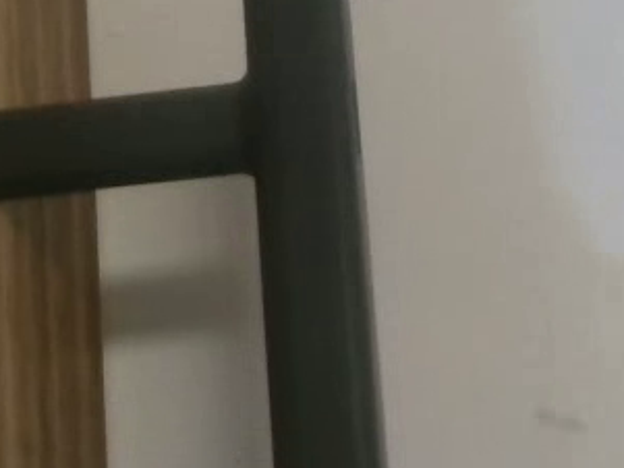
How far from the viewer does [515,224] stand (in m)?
0.249

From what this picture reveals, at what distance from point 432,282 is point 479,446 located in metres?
0.034

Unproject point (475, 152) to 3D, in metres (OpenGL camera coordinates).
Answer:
(0.033, 0.017, -0.254)

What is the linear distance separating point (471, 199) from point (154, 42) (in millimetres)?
73

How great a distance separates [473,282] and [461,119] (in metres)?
0.034

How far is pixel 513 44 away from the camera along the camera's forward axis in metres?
0.258

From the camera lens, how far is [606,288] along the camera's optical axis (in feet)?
0.803

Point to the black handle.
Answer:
(309, 301)

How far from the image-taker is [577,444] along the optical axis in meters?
0.238

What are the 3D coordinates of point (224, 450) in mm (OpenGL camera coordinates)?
(-17, -41, -237)

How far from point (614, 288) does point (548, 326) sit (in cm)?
1.5

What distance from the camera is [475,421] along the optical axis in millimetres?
241

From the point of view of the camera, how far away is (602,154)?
251mm

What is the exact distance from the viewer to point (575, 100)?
0.254 metres

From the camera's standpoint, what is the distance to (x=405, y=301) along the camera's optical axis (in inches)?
9.75
